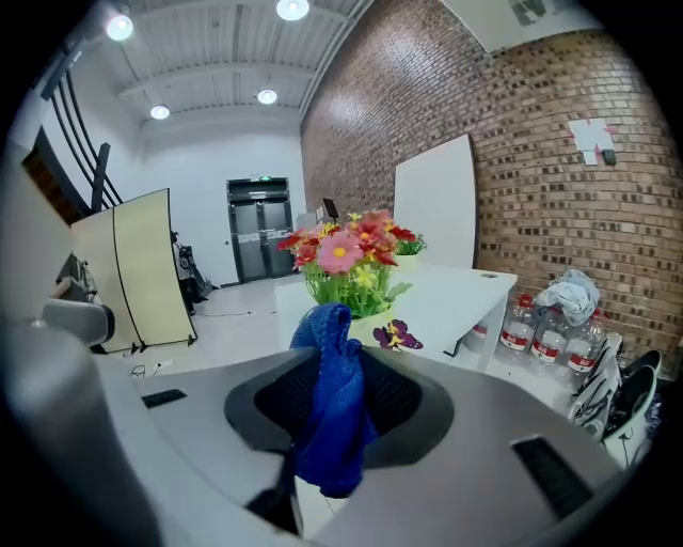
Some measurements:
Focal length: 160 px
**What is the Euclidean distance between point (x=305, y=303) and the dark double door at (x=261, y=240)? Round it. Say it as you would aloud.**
Sixteen feet.

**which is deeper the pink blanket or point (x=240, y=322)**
No pink blanket in this image.

